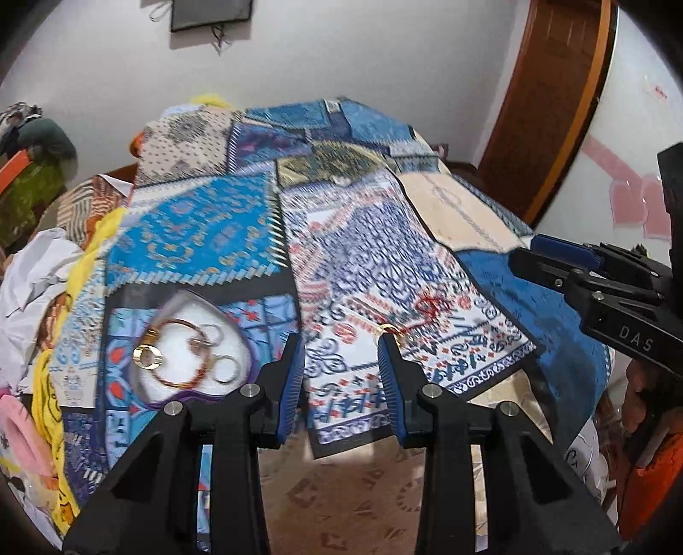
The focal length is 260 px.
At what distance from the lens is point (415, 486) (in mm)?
106

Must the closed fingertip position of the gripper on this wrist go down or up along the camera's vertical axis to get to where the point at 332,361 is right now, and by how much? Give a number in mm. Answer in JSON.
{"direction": "down", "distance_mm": 22}

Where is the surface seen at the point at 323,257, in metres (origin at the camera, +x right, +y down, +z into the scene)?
(-0.019, -0.018, 0.262)

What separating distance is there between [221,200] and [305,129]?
0.450 metres

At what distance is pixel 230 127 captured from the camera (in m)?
0.519

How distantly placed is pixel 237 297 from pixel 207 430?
0.601 feet

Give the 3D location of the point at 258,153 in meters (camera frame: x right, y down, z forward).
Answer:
(-0.205, -0.296, 0.565)

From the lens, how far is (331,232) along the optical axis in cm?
28.6

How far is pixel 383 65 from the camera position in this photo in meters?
1.185

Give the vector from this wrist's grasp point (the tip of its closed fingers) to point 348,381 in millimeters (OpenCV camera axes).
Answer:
(4, 31, 23)

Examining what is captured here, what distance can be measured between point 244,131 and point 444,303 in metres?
0.600

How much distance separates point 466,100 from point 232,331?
7.129ft

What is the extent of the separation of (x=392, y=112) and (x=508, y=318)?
1.712m

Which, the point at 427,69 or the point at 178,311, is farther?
the point at 427,69

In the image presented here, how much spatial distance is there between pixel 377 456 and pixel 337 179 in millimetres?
363

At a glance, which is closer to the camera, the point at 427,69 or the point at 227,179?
the point at 227,179

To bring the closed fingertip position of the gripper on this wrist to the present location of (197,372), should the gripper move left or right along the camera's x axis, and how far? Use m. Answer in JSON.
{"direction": "left", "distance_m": 0.103}

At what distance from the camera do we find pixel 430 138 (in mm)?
1730

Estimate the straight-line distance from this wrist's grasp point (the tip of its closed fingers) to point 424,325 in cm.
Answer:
8.7

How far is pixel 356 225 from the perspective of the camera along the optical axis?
268 millimetres

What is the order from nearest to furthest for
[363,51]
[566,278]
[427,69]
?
1. [566,278]
2. [363,51]
3. [427,69]

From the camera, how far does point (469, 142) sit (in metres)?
1.858

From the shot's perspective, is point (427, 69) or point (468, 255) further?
point (427, 69)

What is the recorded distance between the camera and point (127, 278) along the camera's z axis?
205 millimetres

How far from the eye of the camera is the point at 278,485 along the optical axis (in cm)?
11.1

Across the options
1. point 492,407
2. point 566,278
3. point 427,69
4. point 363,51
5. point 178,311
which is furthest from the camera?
point 427,69

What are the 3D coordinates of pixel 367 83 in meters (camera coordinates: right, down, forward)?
(0.151, -1.147, 1.264)
